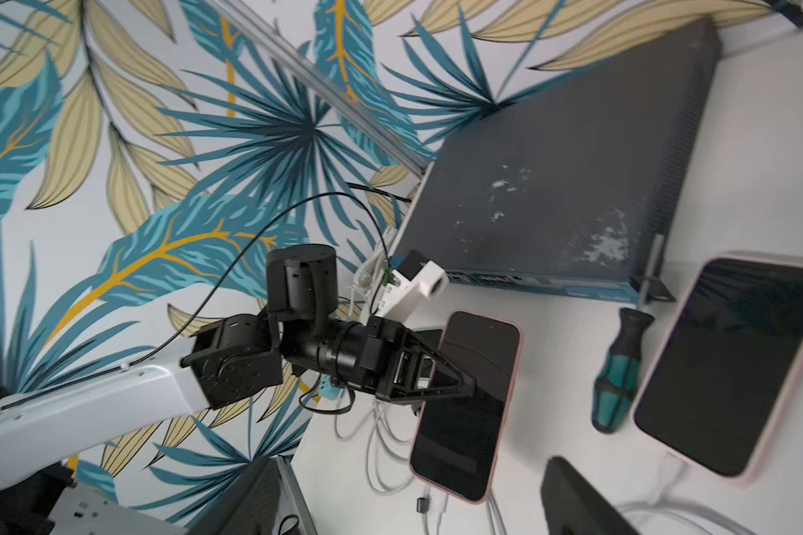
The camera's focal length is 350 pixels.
Input: How far apart are the jaw tips and the screwdriver near 616,383 in centimeters?
Output: 25.3 cm from the fingertips.
